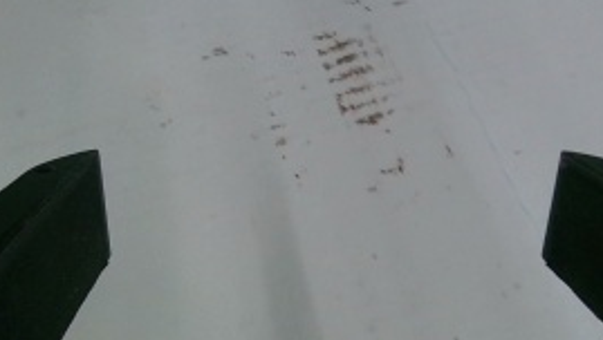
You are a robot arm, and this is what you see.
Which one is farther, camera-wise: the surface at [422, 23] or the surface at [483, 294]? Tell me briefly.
My answer is the surface at [422, 23].
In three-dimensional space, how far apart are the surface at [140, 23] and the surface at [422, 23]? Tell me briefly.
roughly 18.5 cm
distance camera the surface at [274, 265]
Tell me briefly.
Estimated at 24.8 cm.
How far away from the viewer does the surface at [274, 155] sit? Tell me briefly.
Roughly 27.3 cm from the viewpoint.
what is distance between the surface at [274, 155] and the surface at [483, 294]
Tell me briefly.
The distance is about 12.8 cm.
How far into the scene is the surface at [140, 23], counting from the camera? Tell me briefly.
Close to 30.9 cm.
